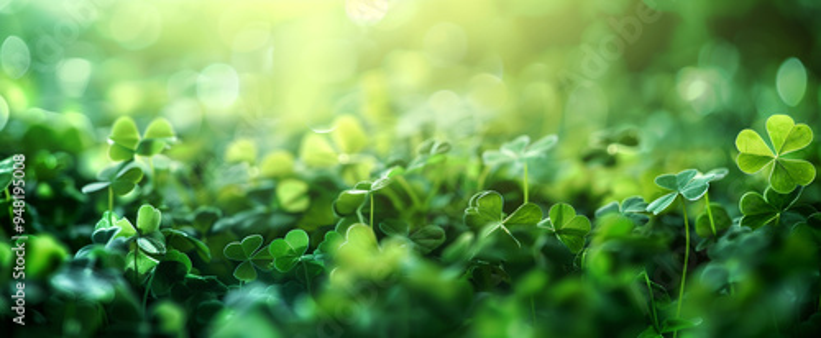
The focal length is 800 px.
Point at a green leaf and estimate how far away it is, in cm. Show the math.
Location: (772, 158)
Endpoints: (741, 132), (815, 174)
Span in pixels = √((815 - 741)² + (174 - 132)²) = 85 px
Physical span ≈ 2.5 cm
Distance = focal length · physical span / span in pixels = 800 · 2.5 / 85 = 23.5 cm
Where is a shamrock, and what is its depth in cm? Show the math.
Location: (683, 186)
Endpoints: (647, 205), (726, 169)
Span in pixels = √((726 - 647)² + (205 - 169)²) = 87 px
Physical span ≈ 2.6 cm
Distance = focal length · physical span / span in pixels = 800 · 2.6 / 87 = 23.9 cm
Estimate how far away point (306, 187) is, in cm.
27.5
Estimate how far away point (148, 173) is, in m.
0.277
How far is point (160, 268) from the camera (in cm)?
22.7
